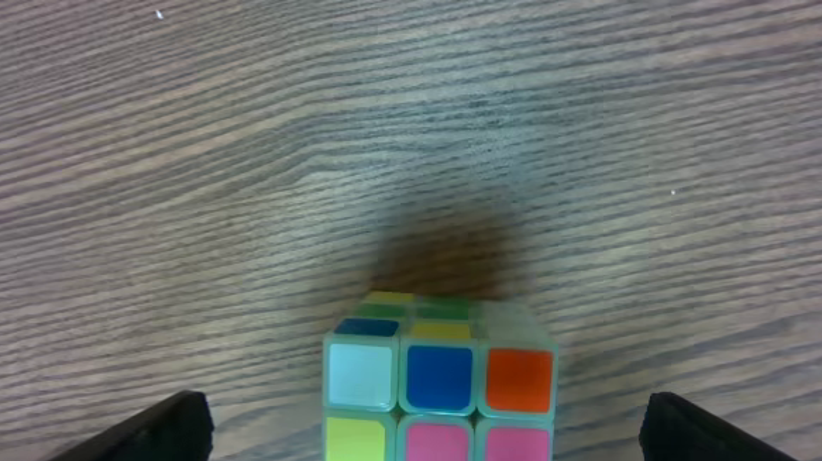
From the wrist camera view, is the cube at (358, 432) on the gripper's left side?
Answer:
Yes.
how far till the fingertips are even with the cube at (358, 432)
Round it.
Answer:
Approximately 1 centimeter.
